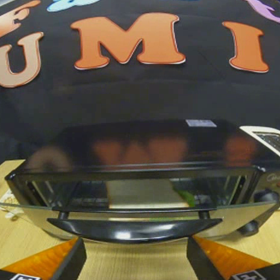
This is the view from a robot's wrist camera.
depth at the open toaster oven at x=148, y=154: 10 inches
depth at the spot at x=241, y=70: 22 inches
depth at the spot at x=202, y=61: 22 inches
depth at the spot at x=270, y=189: 8 inches
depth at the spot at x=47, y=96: 26 inches
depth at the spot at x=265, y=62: 21 inches
